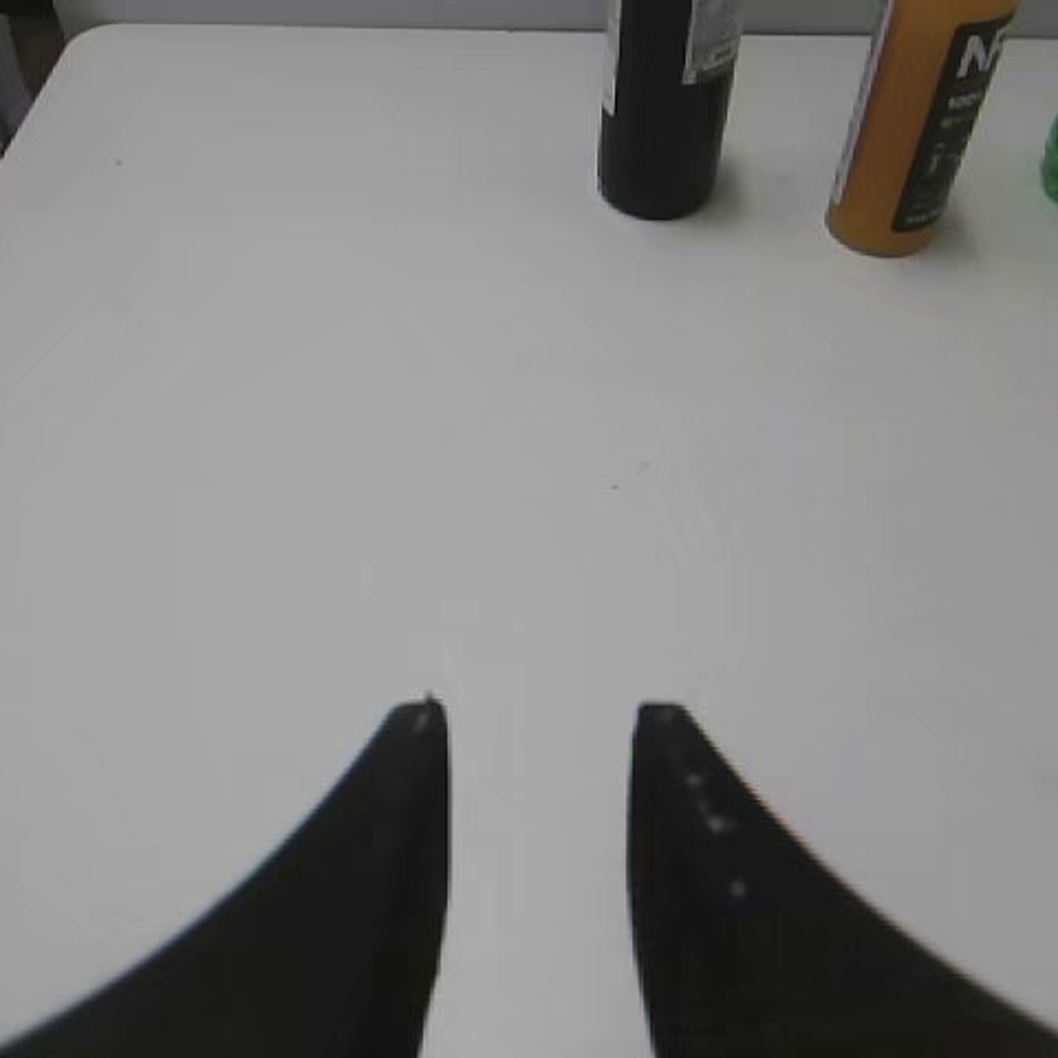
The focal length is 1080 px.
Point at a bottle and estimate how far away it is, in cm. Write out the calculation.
Pixel: (933, 65)
Opposite edges: (858, 99), (969, 136)
Apparent size = √((969 - 858)² + (136 - 99)²) = 117 px
Real size ≈ 5.1 cm
Distance = focal length · real size / apparent size = 1080 · 5.1 / 117 = 47.1 cm
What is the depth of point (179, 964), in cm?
7.1
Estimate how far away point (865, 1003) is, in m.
0.066
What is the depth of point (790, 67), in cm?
64.4
